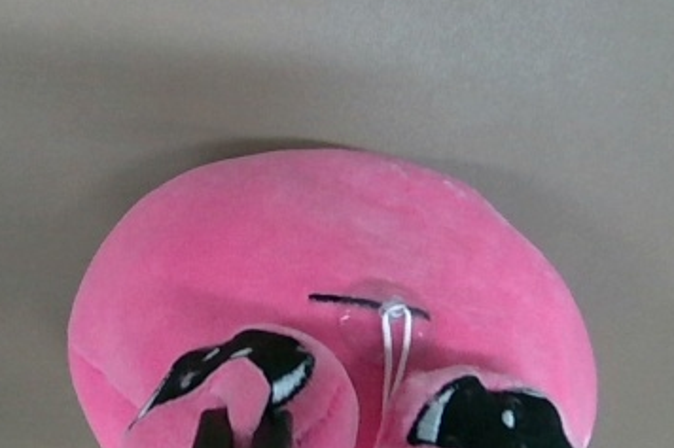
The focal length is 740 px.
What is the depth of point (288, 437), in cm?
14.7
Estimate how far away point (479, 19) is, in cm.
31.0
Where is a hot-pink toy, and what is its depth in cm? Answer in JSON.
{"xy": [347, 290], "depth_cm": 20.8}
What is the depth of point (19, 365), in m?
0.345
